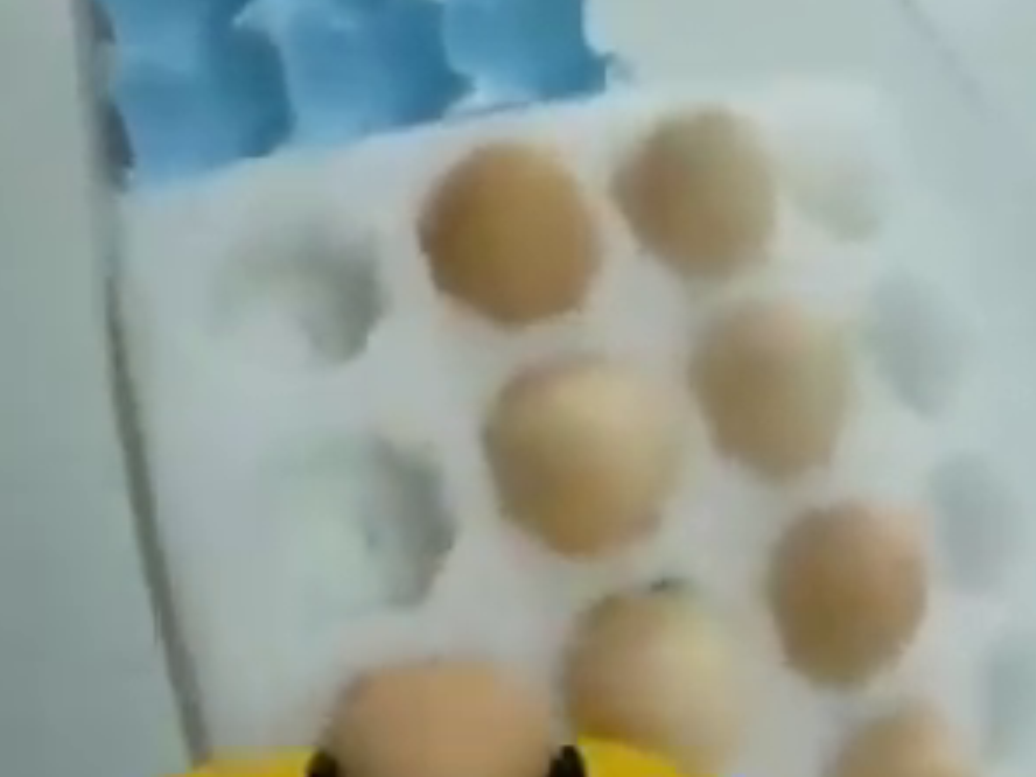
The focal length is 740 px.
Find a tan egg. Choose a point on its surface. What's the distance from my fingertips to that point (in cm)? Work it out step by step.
Where the fingertips would meet: at (509, 703), depth ≈ 12.8 cm
Tan egg: at (512, 239), depth ≈ 15.6 cm
Forward = object depth − fingertip depth = 15.6 − 12.8 = 2.8 cm
Right of the fingertips ≈ 0.3 cm
Down from the fingertips ≈ -9.1 cm
Straight-line distance = √(forward² + right² + down²) = √(2.8² + 0.3² + (-9.1)²) = 9.5 cm
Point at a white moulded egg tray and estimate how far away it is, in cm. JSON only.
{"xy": [316, 390], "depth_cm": 15.4}
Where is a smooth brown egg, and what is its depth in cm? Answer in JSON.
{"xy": [698, 190], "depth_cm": 16.2}
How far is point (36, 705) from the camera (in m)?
0.153
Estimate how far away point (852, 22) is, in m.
0.255
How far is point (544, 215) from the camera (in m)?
0.156
